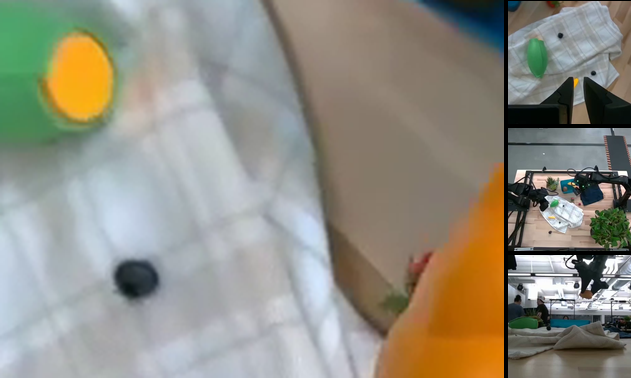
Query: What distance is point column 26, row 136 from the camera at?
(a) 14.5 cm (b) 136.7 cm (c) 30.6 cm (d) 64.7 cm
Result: c
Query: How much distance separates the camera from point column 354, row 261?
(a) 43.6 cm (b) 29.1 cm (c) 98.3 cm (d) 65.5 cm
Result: b
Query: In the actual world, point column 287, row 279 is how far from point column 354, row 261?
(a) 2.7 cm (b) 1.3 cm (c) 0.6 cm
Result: a
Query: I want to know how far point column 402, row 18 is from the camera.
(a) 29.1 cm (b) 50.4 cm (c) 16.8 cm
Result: a
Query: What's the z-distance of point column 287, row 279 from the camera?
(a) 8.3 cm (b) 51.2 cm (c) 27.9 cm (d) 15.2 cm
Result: c
